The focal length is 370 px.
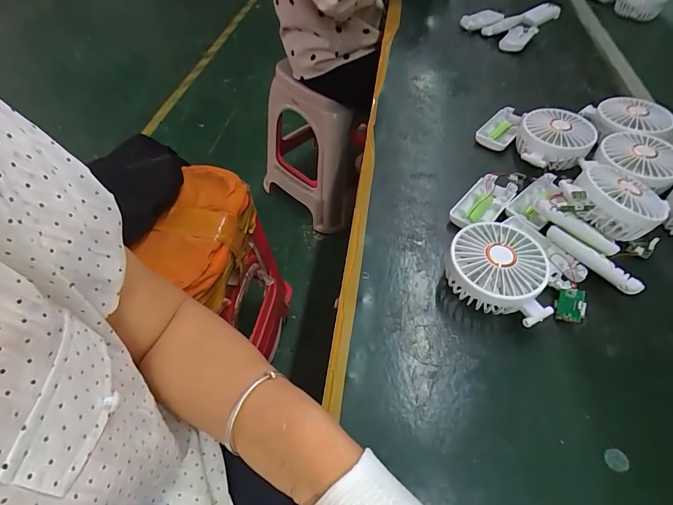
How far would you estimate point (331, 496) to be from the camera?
7.97 inches

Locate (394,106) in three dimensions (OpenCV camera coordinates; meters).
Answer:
(0.089, -0.223, 0.559)

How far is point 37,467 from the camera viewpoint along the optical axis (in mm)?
173

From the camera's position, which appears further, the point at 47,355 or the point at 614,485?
the point at 614,485

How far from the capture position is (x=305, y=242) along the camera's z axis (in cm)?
131.1

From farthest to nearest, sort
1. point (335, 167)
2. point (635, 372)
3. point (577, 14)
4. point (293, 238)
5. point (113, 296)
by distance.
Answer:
point (293, 238)
point (335, 167)
point (577, 14)
point (635, 372)
point (113, 296)

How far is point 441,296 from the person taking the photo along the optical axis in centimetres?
37.7

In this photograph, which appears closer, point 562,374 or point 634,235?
point 562,374

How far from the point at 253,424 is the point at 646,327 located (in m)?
0.363

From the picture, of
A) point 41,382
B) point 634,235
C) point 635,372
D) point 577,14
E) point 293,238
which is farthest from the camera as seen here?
point 293,238

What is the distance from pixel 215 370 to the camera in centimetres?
29.1

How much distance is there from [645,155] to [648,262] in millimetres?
137

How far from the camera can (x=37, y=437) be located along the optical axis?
0.176 metres

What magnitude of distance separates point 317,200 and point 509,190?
2.679ft

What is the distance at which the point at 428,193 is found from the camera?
1.514ft

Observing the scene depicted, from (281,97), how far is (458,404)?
101.7 cm

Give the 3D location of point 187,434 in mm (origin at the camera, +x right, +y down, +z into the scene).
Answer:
(-130, 159, 320)

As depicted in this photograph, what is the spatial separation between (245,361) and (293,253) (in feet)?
3.533

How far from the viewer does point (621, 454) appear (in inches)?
10.94

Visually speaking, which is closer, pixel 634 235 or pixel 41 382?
pixel 41 382

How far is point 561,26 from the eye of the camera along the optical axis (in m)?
0.747

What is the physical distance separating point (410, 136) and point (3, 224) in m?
0.467

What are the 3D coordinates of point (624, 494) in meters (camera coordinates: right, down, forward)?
(0.208, 0.175, 0.264)
